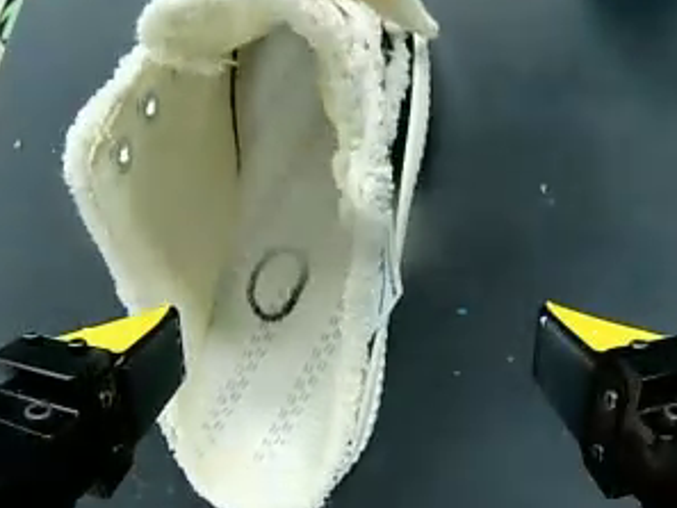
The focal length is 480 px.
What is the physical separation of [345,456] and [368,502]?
0.201 ft

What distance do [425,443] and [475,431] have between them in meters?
0.022

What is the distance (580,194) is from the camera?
0.210 meters

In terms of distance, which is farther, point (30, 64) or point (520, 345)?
point (30, 64)

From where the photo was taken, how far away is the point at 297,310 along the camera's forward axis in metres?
0.197

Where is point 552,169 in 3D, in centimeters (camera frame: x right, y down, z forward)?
(10.2, -3.7, 21.2)

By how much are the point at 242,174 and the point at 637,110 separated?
8.11 inches

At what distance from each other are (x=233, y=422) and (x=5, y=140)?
20.0cm

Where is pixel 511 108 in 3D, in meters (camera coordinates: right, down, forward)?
(0.085, -0.069, 0.217)

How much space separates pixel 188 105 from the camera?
0.161 m

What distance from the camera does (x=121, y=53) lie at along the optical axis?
23.0 centimetres

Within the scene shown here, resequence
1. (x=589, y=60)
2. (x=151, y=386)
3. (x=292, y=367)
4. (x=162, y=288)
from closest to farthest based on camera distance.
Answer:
(x=151, y=386) → (x=162, y=288) → (x=292, y=367) → (x=589, y=60)

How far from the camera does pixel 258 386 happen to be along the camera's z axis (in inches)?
7.54

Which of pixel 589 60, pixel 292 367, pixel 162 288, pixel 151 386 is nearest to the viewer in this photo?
pixel 151 386

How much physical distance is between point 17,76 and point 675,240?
0.384m

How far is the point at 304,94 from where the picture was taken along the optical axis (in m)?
0.210

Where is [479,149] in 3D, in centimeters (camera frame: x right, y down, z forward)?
(6.6, -4.8, 21.5)

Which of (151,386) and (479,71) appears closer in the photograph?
(151,386)

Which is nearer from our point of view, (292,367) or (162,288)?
(162,288)

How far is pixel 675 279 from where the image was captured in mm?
202

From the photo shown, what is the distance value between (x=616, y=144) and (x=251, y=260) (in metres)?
0.186

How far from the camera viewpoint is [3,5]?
3.602 ft

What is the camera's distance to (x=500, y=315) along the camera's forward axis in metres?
0.205
